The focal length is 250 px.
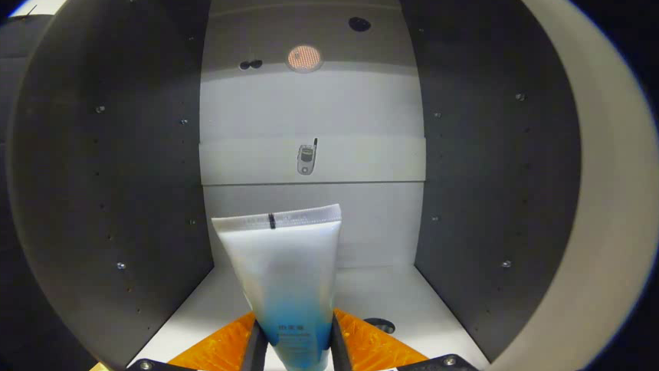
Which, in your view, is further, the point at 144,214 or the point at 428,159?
the point at 428,159

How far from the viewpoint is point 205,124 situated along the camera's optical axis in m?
0.34

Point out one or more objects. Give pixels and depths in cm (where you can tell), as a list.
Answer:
- light back panel (309, 101): 34.2 cm
- open door (608, 208)
- light rail (371, 159): 35.2 cm
- soft tube (286, 279): 9.2 cm
- mobile phone (307, 159): 34.7 cm

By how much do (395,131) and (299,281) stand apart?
12.29 inches

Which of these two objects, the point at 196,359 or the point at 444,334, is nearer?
the point at 196,359

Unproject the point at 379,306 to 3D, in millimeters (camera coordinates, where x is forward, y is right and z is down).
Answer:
(277, 67, 172)

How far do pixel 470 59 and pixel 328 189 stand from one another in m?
0.27

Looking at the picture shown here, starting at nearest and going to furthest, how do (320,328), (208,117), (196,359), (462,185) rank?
(196,359) → (320,328) → (462,185) → (208,117)

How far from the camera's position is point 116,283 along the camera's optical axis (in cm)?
14.4

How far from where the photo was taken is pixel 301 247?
0.298ft

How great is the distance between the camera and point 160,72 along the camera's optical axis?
21.9 centimetres

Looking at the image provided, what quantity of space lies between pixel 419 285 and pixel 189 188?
36.6 cm

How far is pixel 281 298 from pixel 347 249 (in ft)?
0.94

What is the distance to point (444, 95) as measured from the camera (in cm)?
28.3

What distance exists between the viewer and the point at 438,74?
28.6 centimetres

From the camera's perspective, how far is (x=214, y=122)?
0.34 m

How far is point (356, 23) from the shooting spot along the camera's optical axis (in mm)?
335

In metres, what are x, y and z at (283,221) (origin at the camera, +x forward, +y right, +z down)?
(0.093, -0.017, 0.016)
